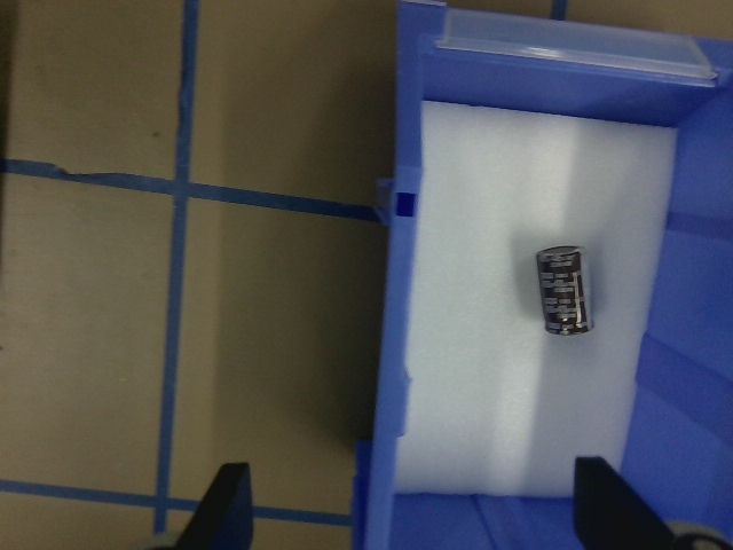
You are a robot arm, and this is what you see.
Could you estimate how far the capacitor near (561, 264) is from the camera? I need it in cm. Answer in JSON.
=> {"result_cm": 35}
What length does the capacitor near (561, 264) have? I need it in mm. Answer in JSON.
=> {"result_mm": 60}
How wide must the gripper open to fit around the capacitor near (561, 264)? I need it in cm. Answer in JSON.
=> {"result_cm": 3}
